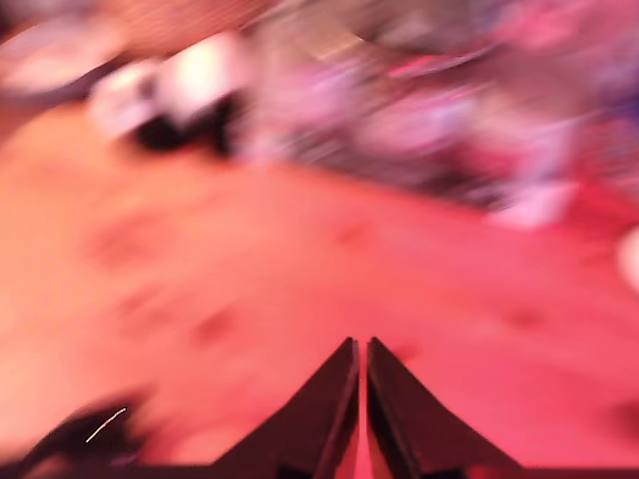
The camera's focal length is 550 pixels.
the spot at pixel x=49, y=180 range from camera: 57 centimetres
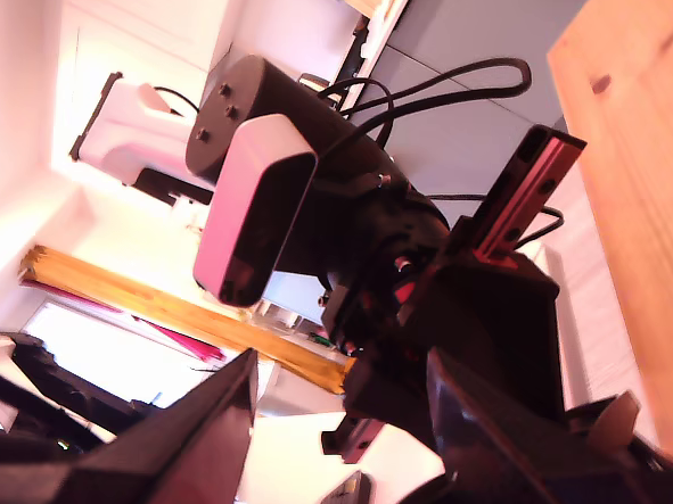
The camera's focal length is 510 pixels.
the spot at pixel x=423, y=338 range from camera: 18 centimetres
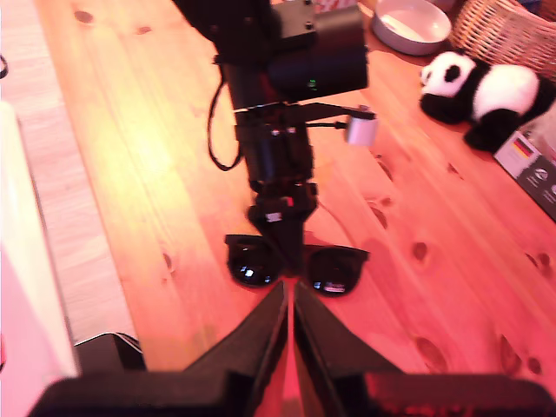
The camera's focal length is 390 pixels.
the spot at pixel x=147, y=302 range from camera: 36 centimetres
